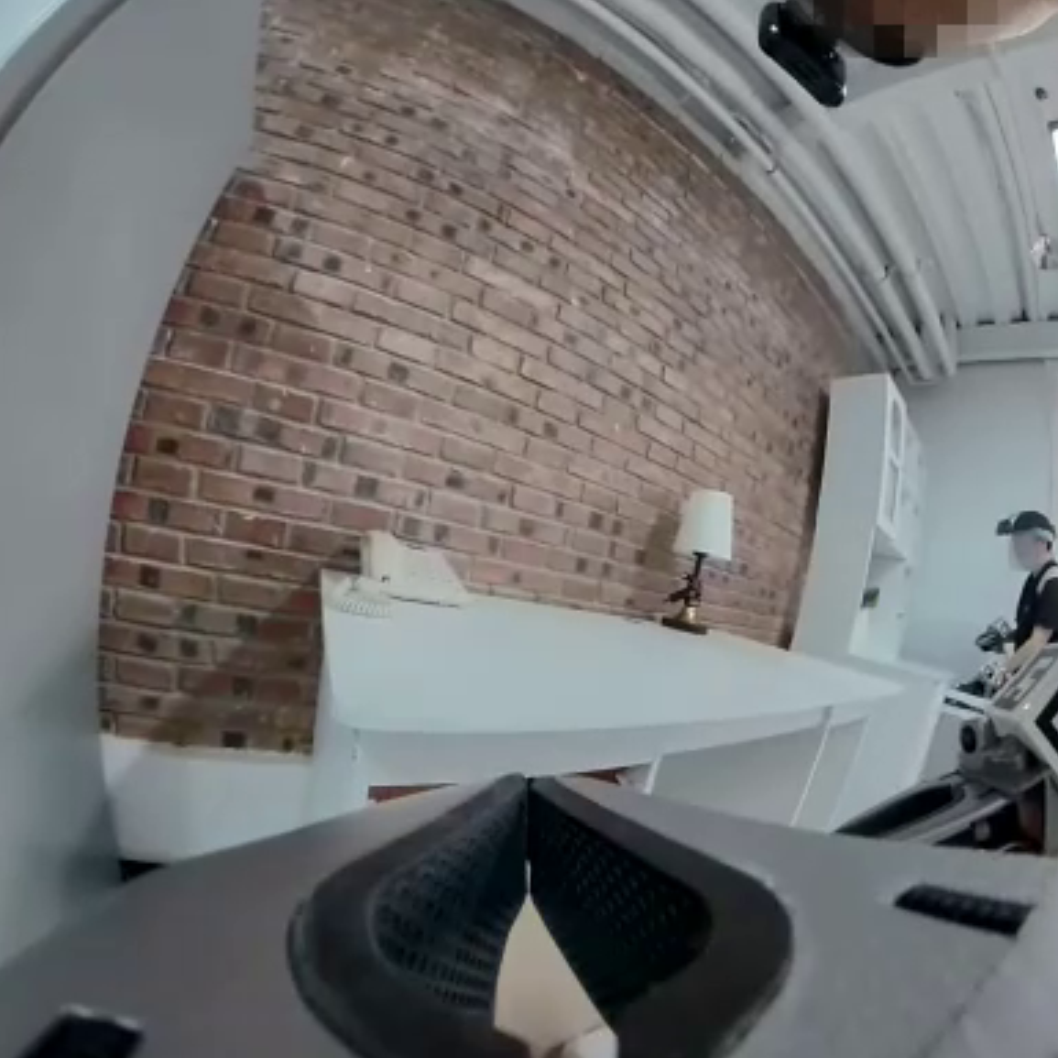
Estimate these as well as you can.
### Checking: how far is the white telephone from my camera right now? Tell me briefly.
Around 57.8 cm.

